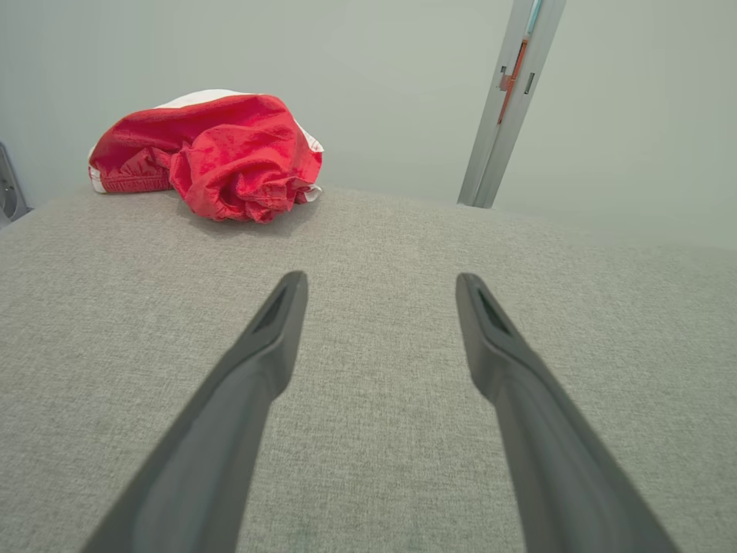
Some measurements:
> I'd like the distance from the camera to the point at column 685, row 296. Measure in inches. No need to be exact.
13 in
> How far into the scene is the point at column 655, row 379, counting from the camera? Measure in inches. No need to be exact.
10 in
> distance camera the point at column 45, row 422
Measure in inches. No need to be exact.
7 in
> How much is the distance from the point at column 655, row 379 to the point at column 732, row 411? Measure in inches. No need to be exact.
2 in
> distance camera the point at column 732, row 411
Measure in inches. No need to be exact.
9 in
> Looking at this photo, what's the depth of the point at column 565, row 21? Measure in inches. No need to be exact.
23 in
